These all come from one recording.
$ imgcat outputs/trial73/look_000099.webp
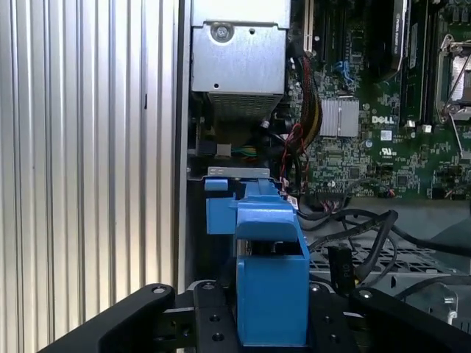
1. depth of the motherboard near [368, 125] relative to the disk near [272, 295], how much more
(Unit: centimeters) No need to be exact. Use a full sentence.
From the camera, the motherboard near [368, 125] is more distant than the disk near [272, 295] by 24 centimetres.
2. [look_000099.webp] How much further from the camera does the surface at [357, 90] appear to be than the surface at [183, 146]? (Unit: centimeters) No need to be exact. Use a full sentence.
The depth gap between the surface at [183, 146] and the farther surface at [357, 90] is 14 centimetres.
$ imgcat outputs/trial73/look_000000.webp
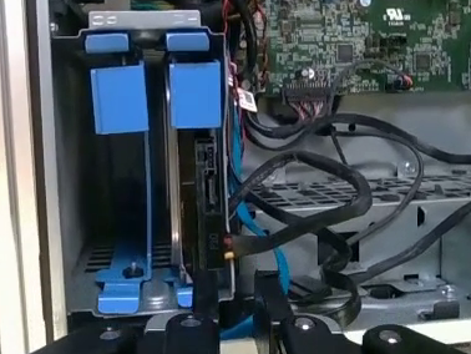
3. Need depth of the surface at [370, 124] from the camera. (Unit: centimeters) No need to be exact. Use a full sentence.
The distance from the camera to the surface at [370, 124] is 36 centimetres.
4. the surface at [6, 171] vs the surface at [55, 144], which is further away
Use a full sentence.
When the surface at [6, 171] and the surface at [55, 144] are compared by camera distance, the farther is the surface at [6, 171].
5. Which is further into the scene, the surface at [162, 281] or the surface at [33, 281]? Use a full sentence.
Of the pair the surface at [162, 281] and the surface at [33, 281], the one farther out is the surface at [33, 281].
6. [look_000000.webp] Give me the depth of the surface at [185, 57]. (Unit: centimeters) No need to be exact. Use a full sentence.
The surface at [185, 57] appears at a camera distance of 20 centimetres.
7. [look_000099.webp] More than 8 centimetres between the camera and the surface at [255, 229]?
yes
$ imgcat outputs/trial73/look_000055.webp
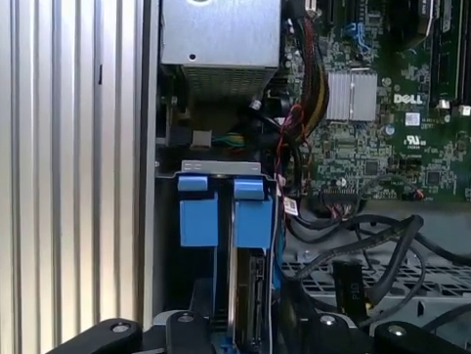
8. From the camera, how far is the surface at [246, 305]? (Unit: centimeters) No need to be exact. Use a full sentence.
The distance from the camera to the surface at [246, 305] is 23 centimetres.
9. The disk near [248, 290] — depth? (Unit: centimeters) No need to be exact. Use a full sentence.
The disk near [248, 290] sits 22 centimetres from the camera.
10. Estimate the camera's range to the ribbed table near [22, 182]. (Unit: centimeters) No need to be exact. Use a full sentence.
The ribbed table near [22, 182] sits 36 centimetres from the camera.
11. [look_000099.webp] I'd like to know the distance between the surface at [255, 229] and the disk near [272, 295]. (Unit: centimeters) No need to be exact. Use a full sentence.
The actual distance between the surface at [255, 229] and the disk near [272, 295] is close to 2 centimetres.
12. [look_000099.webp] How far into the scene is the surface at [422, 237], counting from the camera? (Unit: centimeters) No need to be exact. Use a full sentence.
The camera sees the surface at [422, 237] at a depth of 36 centimetres.
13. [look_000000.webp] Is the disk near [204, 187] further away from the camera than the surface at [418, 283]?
no
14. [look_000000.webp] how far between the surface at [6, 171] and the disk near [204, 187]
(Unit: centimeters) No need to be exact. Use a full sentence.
The disk near [204, 187] lies at a distance from the surface at [6, 171] of about 19 centimetres.
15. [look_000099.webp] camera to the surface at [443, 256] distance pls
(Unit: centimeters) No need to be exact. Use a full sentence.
Along the camera's viewing axis, the surface at [443, 256] is 30 centimetres out.
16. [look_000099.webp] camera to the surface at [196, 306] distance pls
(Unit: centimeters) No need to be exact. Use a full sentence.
The z-distance from the camera to the surface at [196, 306] is 10 centimetres.
